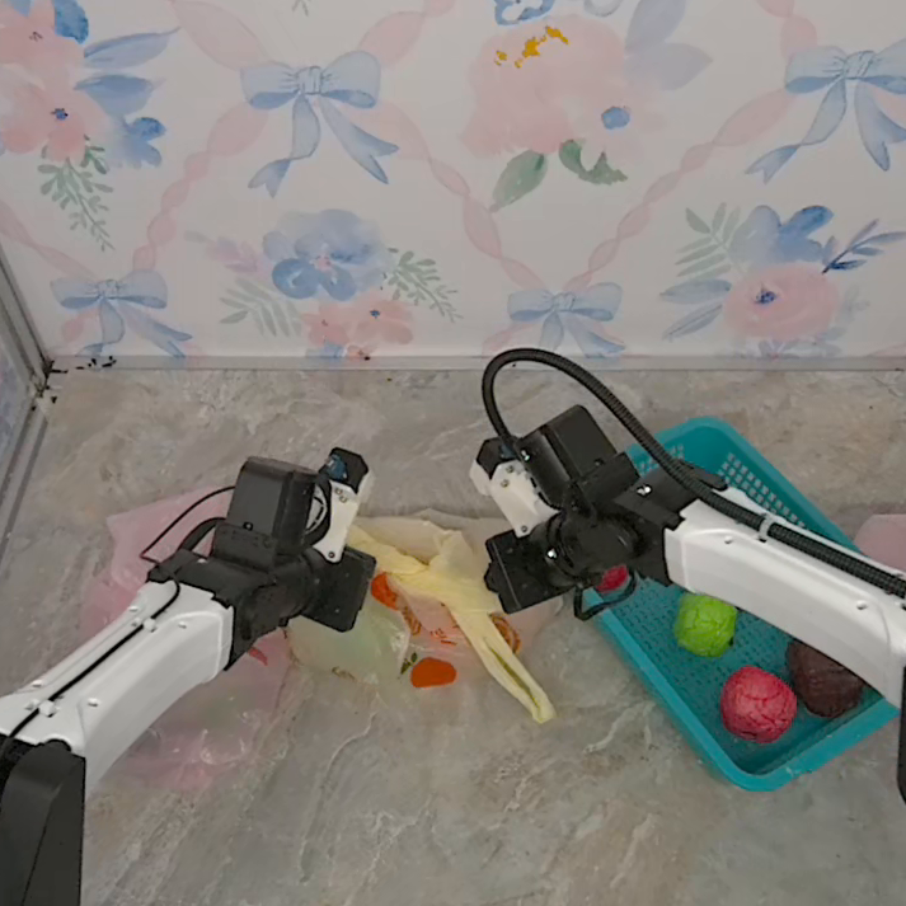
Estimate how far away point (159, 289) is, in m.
1.186
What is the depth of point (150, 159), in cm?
104.9
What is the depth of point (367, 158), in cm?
105.2
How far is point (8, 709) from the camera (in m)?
0.487
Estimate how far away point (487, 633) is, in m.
0.893
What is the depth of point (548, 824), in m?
0.870
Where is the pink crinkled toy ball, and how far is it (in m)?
(757, 703), 0.876 m
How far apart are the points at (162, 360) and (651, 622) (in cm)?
71.3
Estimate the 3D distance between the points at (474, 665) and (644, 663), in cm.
15.9
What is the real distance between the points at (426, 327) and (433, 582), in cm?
44.6
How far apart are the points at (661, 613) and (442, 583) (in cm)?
26.2
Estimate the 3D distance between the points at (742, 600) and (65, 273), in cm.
91.5
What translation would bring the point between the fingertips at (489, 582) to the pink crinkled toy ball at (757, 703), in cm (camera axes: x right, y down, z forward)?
24.6, 10.8, -2.5
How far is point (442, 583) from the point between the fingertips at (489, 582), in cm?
4.6
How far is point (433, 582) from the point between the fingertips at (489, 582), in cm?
5.4
